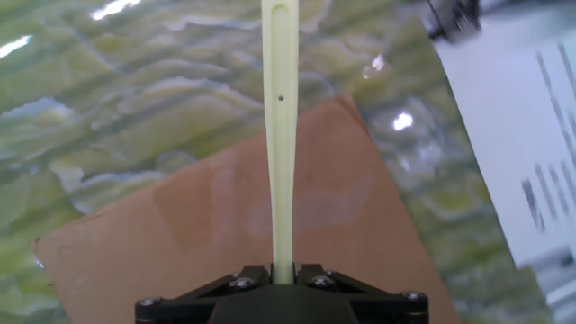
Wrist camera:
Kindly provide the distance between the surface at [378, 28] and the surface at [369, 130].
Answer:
9 centimetres
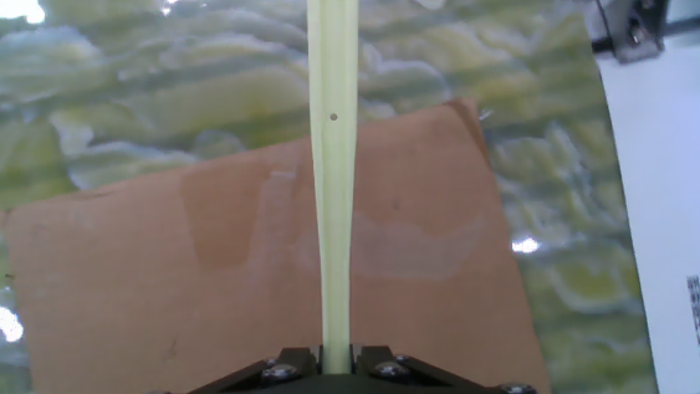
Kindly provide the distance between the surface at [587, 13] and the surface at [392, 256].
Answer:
20 centimetres
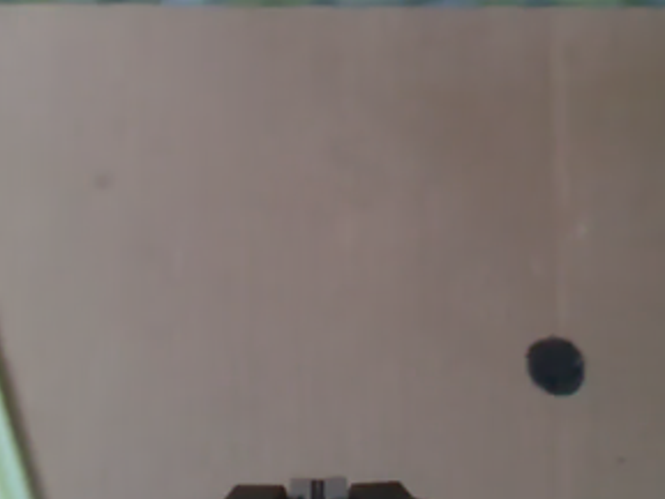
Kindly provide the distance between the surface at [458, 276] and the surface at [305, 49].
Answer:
10 centimetres
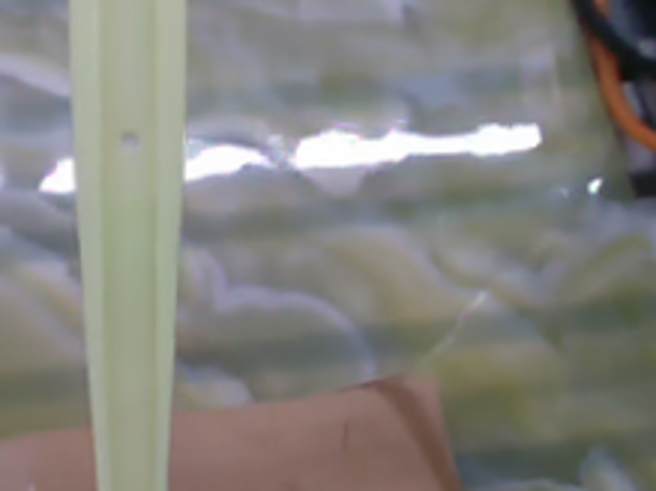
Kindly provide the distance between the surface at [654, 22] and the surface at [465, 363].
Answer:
13 centimetres
